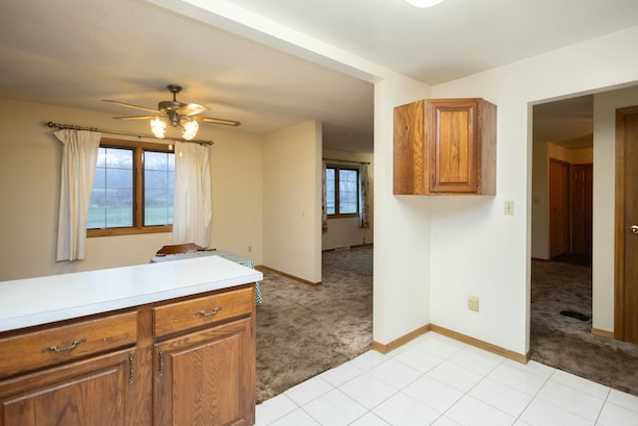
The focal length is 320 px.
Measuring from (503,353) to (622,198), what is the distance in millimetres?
1726

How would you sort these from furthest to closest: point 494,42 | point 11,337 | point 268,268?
point 268,268, point 494,42, point 11,337

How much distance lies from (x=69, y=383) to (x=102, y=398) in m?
0.14

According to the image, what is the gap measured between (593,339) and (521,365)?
0.98 meters

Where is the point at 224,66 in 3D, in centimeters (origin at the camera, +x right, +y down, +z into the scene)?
(-79, -122, 268)

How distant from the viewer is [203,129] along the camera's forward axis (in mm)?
4958

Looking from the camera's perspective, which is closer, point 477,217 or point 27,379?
point 27,379

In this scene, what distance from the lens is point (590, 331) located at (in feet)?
9.79

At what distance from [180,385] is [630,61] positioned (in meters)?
3.10

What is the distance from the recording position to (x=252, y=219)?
5706 millimetres

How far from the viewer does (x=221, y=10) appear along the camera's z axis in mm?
1685

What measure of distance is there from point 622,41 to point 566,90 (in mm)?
363

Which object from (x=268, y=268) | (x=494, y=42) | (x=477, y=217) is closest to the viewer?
(x=494, y=42)

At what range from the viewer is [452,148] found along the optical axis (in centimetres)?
239

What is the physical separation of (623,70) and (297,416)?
9.55 ft

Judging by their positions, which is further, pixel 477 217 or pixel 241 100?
pixel 241 100

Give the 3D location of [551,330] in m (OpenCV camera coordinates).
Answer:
(2.19, 1.11, 3.03)

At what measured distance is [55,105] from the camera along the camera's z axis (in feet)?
12.5

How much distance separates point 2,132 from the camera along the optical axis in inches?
141

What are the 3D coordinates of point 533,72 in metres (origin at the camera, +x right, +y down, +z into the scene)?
(1.60, -1.05, 2.39)

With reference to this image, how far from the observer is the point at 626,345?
2.72 m

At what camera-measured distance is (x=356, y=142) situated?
21.6ft

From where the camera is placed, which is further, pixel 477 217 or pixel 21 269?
pixel 21 269
